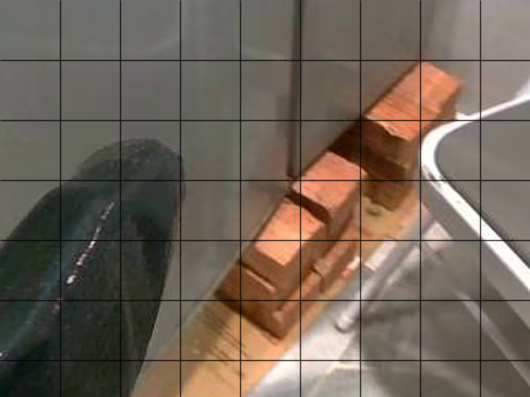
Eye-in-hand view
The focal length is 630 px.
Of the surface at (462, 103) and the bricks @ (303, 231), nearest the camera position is the bricks @ (303, 231).
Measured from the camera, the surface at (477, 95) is 108.4 cm away.
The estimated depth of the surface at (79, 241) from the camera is 7.1 cm.
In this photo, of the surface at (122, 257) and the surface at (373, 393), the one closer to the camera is the surface at (122, 257).
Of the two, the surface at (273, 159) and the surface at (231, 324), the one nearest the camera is the surface at (273, 159).
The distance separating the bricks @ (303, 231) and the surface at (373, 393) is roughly 25.7 cm.
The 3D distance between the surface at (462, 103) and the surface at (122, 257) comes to 112.0 cm.
